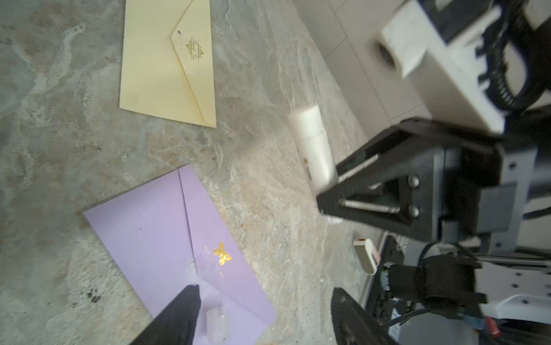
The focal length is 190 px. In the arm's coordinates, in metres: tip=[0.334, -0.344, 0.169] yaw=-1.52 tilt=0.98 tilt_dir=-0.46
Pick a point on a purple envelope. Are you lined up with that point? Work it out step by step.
Purple envelope: pixel (159, 228)
Going straight down, the gripper lands at: (180, 275)
Error right in the picture ≈ -0.028 m
Error up in the picture ≈ 0.045 m
Picture right, in the arm's axes = (cos(yaw), sin(yaw)) = (cos(-1.52), sin(-1.52)) = (0.051, -0.999)
Picture up, in the arm's axes = (-sin(yaw), cos(yaw)) = (0.999, 0.051)
Move = error right × picture right + error up × picture up = -0.028 × (0.051, -0.999) + 0.045 × (0.999, 0.051) = (0.044, 0.030) m
Target = tip + move = (0.334, -0.344) + (0.044, 0.030) = (0.378, -0.314) m
Distance to move = √(0.044² + 0.030²) = 0.053 m
Lined up (within 0.02 m)? 0.053 ≥ 0.02, so no
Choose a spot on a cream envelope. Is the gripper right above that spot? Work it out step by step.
Cream envelope: pixel (167, 76)
Going straight down, the gripper lands at: (180, 275)
Error right in the picture ≈ -0.050 m
Error up in the picture ≈ 0.225 m
Picture right, in the arm's axes = (cos(yaw), sin(yaw)) = (cos(-1.52), sin(-1.52)) = (0.051, -0.999)
Picture up, in the arm's axes = (-sin(yaw), cos(yaw)) = (0.999, 0.051)
Move = error right × picture right + error up × picture up = -0.050 × (0.051, -0.999) + 0.225 × (0.999, 0.051) = (0.222, 0.061) m
Target = tip + move = (0.334, -0.344) + (0.222, 0.061) = (0.556, -0.283) m
Distance to move = √(0.222² + 0.061²) = 0.230 m
Lined up (within 0.02 m)? 0.230 ≥ 0.02, so no
